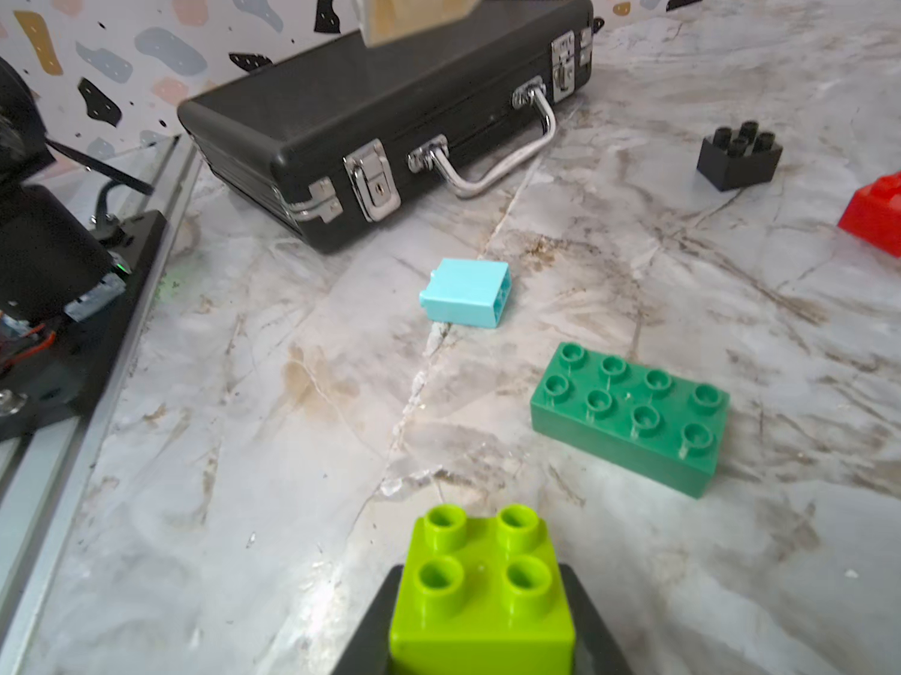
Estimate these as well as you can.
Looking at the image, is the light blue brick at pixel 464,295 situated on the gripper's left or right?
left

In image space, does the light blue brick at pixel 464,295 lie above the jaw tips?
yes

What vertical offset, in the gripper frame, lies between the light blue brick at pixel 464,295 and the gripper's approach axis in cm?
2.4 centimetres up

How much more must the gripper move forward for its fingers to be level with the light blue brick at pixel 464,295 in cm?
12.9 centimetres

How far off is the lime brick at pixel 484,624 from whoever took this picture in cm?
7.1 centimetres

